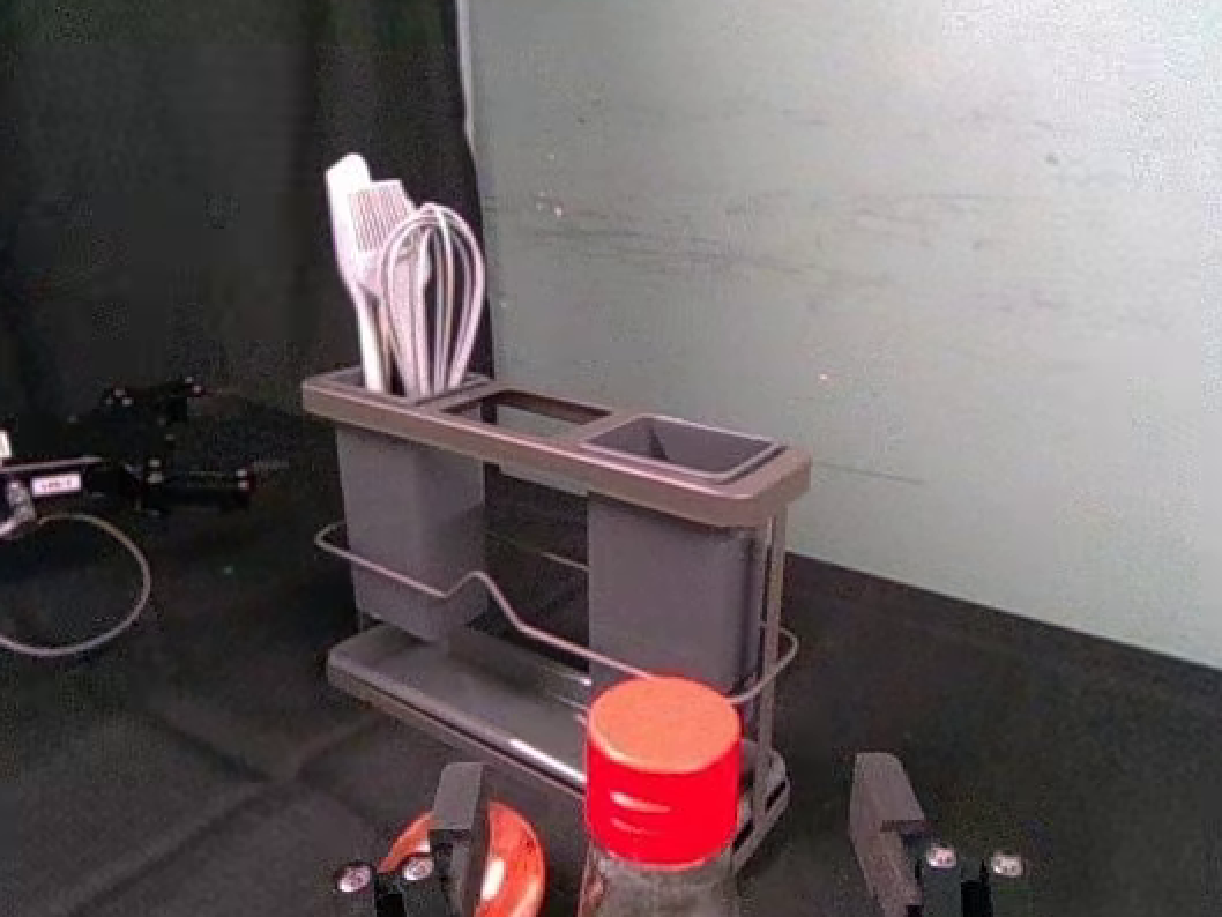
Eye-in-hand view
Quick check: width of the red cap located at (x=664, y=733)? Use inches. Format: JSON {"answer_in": 1}
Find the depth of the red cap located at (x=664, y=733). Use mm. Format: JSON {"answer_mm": 168}
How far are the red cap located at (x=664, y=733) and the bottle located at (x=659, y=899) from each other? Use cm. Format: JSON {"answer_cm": 3}
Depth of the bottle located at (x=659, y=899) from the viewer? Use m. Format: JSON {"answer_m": 0.17}
